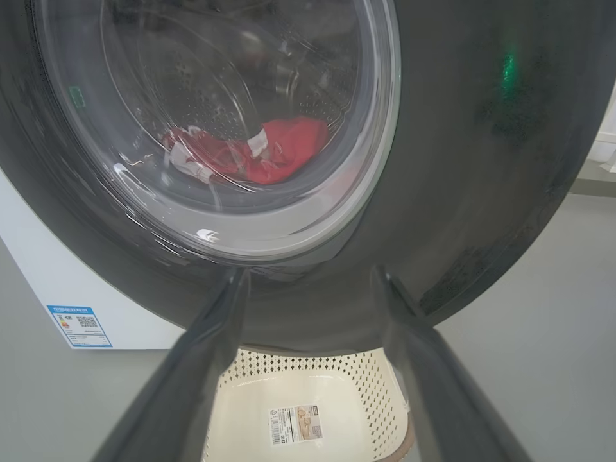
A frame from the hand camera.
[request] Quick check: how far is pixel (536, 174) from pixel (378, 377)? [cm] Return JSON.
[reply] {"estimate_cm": 39.1}
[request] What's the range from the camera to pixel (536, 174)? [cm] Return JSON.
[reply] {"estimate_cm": 16.0}
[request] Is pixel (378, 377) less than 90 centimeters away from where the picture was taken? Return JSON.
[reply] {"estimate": true}
